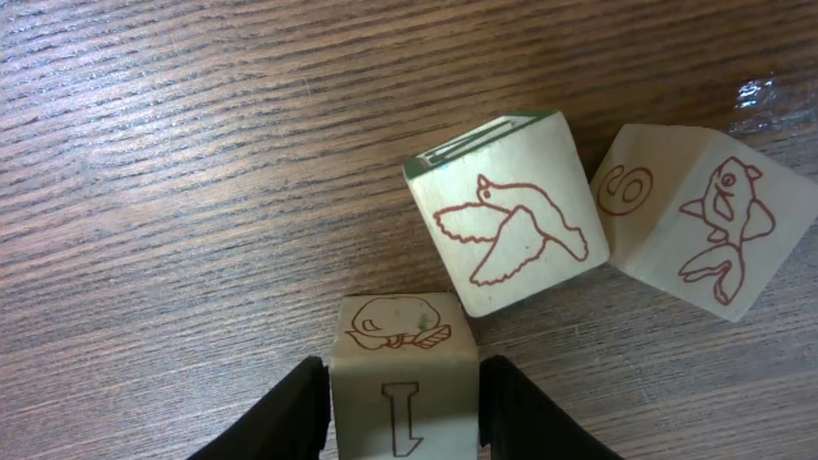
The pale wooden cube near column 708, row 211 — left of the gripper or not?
No.
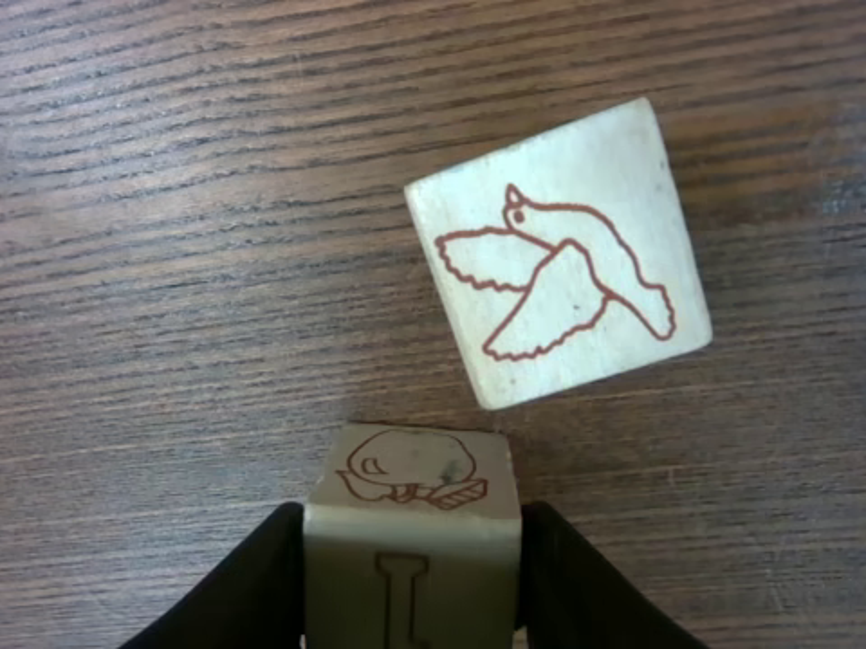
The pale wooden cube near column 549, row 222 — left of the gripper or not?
No.
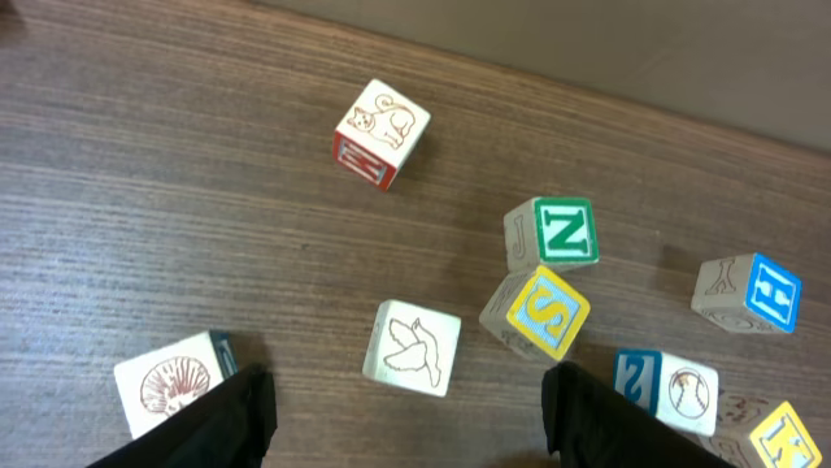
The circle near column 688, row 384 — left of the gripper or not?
No.
